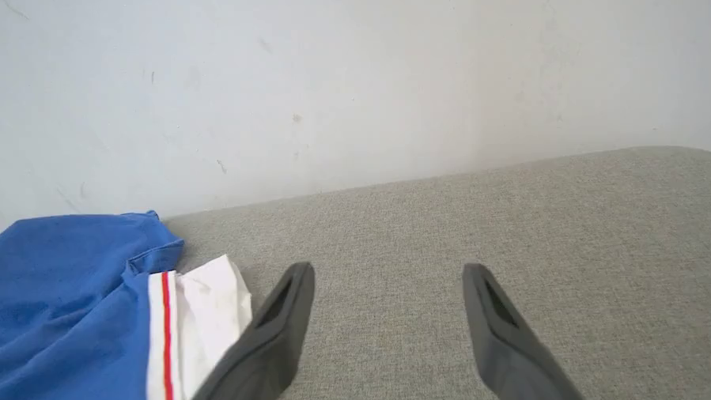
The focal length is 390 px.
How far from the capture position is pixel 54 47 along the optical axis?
474 millimetres

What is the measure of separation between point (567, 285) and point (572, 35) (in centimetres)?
29.8

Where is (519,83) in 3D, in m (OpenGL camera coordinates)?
(0.183, 0.131, -0.433)

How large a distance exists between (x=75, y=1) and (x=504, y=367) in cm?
54.8

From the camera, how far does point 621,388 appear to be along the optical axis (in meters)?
0.173

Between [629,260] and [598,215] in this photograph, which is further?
[598,215]

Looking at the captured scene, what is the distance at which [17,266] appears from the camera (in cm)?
30.8

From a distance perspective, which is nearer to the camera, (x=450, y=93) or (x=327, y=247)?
(x=327, y=247)

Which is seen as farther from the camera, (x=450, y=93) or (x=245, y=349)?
(x=450, y=93)

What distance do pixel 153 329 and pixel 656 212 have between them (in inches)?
14.26

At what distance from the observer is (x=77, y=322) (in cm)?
26.6

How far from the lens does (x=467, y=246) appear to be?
0.279 metres

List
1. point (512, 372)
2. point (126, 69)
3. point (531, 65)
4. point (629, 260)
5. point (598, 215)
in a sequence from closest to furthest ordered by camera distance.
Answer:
point (512, 372)
point (629, 260)
point (598, 215)
point (531, 65)
point (126, 69)

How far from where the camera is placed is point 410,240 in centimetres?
29.9

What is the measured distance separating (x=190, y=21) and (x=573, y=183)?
0.419 meters

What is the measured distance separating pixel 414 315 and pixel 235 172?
1.260 feet

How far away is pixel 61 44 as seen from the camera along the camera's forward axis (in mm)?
471

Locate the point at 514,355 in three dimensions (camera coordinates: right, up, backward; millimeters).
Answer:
(31, -30, -72)

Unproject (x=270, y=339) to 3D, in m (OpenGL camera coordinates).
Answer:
(-0.018, -0.029, -0.082)

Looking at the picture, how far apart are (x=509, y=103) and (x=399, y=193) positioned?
0.620 feet

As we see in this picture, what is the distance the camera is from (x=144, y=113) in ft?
1.675

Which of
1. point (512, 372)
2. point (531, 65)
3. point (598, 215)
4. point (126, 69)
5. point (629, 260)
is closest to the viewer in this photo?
point (512, 372)

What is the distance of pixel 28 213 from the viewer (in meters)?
0.634
